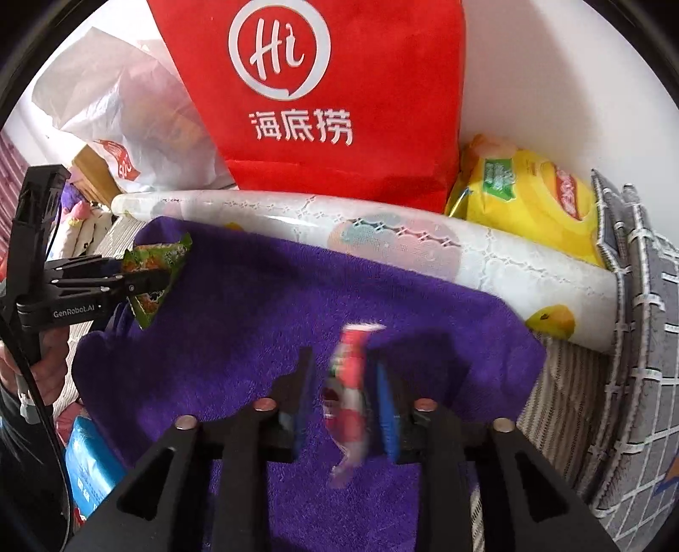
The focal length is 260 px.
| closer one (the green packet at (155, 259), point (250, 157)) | The green packet at (155, 259). |
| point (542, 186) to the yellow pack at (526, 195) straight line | 27mm. |
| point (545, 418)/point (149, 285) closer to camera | Point (545, 418). |
